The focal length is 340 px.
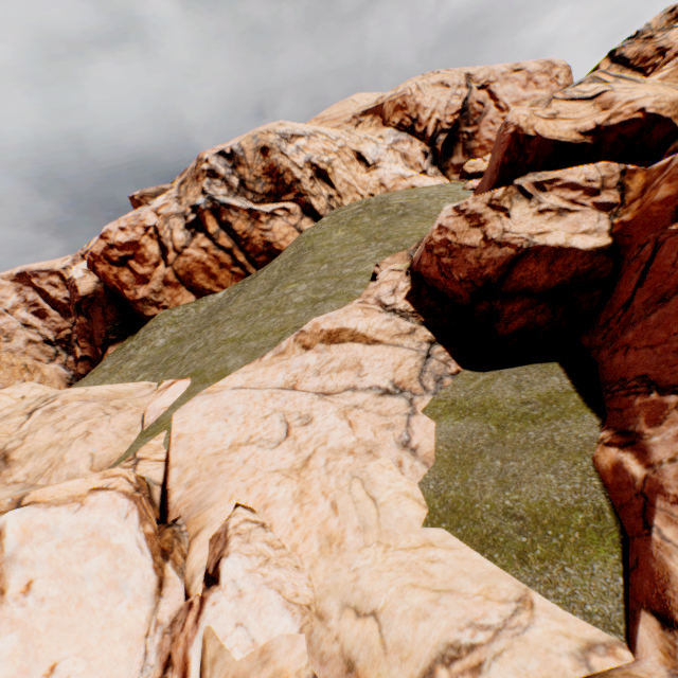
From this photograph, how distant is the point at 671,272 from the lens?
20.0 feet

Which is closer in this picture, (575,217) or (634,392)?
(634,392)

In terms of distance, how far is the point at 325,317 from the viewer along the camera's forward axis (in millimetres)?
12461

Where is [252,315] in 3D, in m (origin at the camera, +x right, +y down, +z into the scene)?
(-5.41, -1.49, 21.23)

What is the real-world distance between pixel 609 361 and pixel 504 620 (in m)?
5.61

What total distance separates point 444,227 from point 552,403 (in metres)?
6.60

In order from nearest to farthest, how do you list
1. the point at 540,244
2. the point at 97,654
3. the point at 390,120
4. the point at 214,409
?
1. the point at 97,654
2. the point at 540,244
3. the point at 214,409
4. the point at 390,120

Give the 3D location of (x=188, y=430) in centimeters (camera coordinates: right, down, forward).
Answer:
(-409, 249, 920)

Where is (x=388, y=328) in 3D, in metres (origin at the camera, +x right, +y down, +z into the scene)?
(1.70, -0.35, 11.72)

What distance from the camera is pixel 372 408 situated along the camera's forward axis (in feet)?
31.7

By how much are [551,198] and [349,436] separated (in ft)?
28.9

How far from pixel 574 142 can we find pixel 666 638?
488 inches

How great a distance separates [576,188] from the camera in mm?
9461

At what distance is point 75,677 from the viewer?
4785 millimetres

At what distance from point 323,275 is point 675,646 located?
20.0m

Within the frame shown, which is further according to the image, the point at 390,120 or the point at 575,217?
the point at 390,120

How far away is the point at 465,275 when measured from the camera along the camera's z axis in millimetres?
10469

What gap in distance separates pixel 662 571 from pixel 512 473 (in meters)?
2.62

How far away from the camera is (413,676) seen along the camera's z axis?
12.8ft

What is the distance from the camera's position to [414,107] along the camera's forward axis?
153 ft

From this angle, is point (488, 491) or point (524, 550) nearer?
point (524, 550)

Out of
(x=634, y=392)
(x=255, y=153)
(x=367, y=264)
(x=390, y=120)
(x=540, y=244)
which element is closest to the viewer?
(x=634, y=392)

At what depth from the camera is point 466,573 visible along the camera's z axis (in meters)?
5.03
